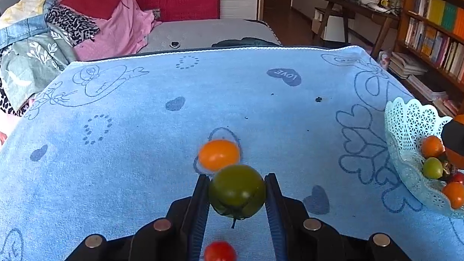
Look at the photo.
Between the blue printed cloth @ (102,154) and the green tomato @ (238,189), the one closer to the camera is the green tomato.
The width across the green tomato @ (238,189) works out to 0.029 m.
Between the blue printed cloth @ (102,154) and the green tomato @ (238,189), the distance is 0.235 m.
